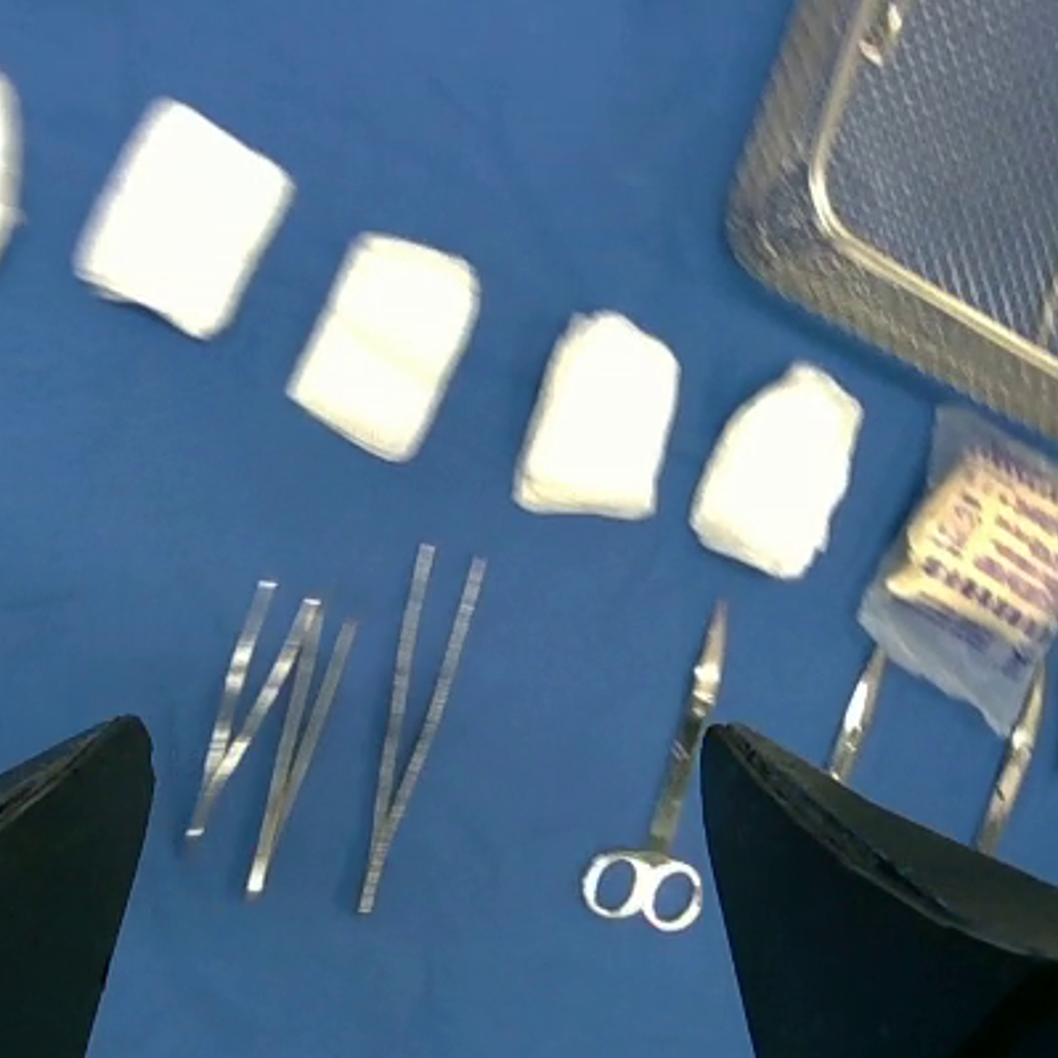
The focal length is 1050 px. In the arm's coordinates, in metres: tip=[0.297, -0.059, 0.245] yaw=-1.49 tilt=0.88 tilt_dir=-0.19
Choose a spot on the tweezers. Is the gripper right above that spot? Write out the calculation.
Tweezers: pixel (391, 796)
Going straight down, the gripper lands at: (259, 640)
Offset right in the picture ≈ 0.047 m
Offset up in the picture ≈ -0.058 m
Picture right, in the arm's axes = (cos(yaw), sin(yaw)) = (cos(-1.49), sin(-1.49)) = (0.081, -0.997)
Picture up, in the arm's axes = (-sin(yaw), cos(yaw)) = (0.997, 0.081)
Move = offset right * picture right + offset up * picture up = 0.047 * (0.081, -0.997) + (-0.058) * (0.997, 0.081) = (-0.054, -0.052) m
Goal = tip + move = (0.297, -0.059) + (-0.054, -0.052) = (0.243, -0.111) m
Distance to move = sqrt((-0.054)^2 + (-0.052)^2) = 0.075 m
Lined up (within 0.02 m)? 0.075 >= 0.02, so no
